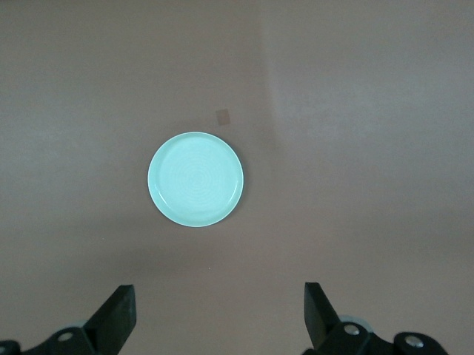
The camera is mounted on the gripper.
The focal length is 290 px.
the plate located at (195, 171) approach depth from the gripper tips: 0.411 m.
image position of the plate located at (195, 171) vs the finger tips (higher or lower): Higher.
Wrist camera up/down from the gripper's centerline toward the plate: Up.
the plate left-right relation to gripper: Left.
